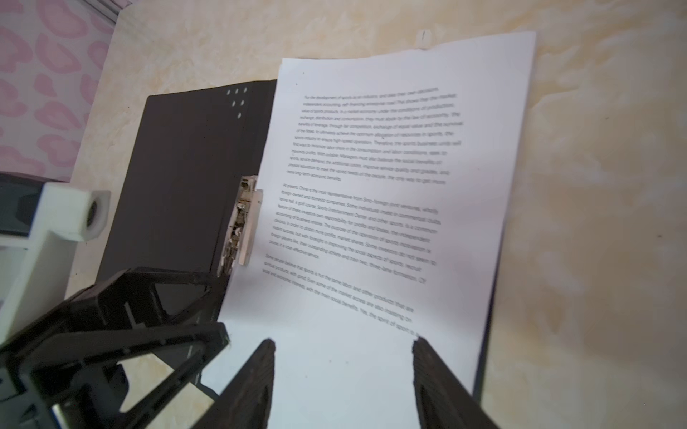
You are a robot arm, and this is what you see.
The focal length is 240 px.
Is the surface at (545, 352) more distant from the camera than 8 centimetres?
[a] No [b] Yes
[b] Yes
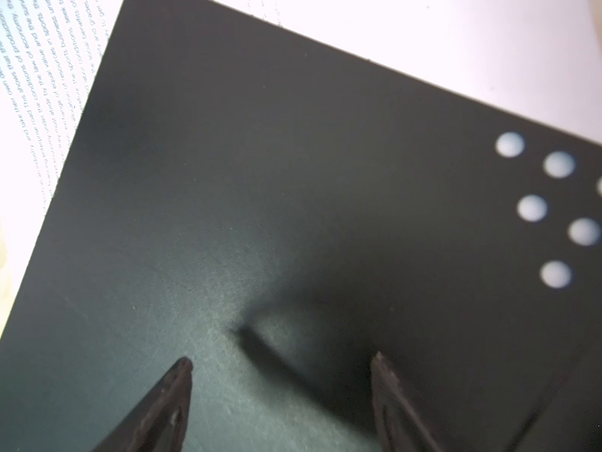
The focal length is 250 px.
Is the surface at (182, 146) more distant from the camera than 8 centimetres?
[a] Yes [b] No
[a] Yes
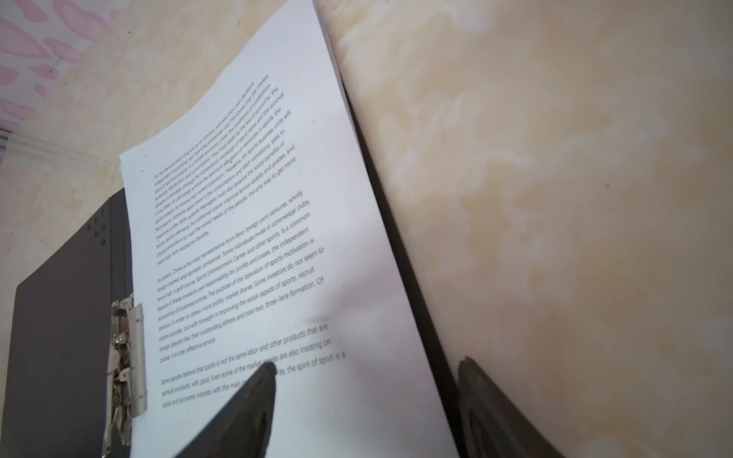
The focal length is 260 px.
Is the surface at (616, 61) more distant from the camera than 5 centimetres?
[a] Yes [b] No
[a] Yes
